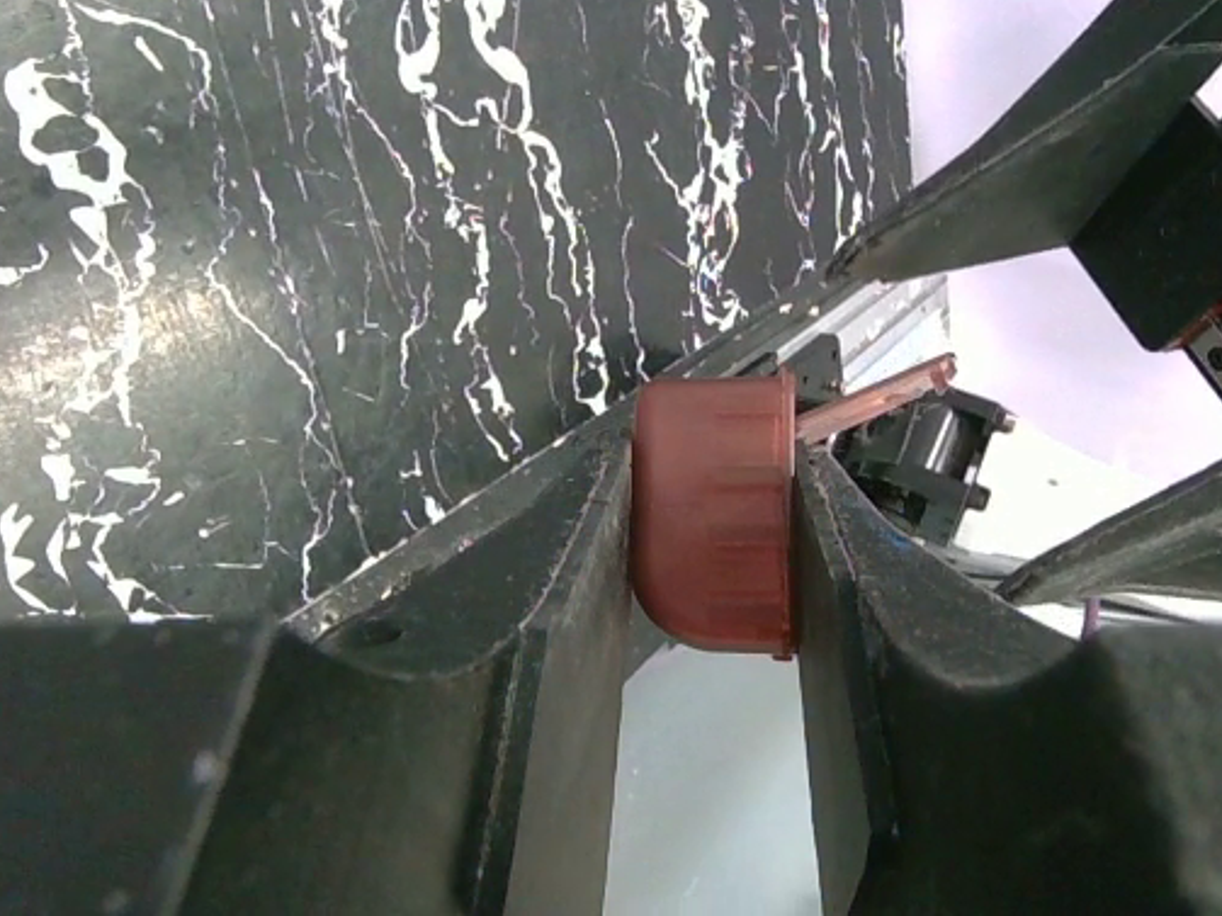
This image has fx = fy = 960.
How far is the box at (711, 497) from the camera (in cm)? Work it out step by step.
True size ≈ 3.6 cm
Edges: (711, 380), (711, 649)
Apparent size = 649 - 380 = 269 px
Depth = focal length × true size / apparent size = 960 × 3.6 / 269 = 12.8 cm
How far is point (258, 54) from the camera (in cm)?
31.7
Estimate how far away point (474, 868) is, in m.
0.060
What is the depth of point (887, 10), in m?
0.686
